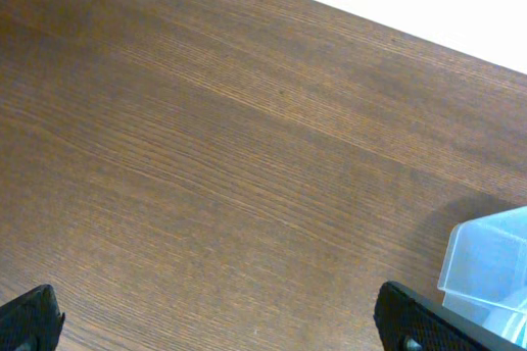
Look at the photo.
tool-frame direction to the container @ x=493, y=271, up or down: down
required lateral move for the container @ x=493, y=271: right
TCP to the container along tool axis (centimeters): 16.8
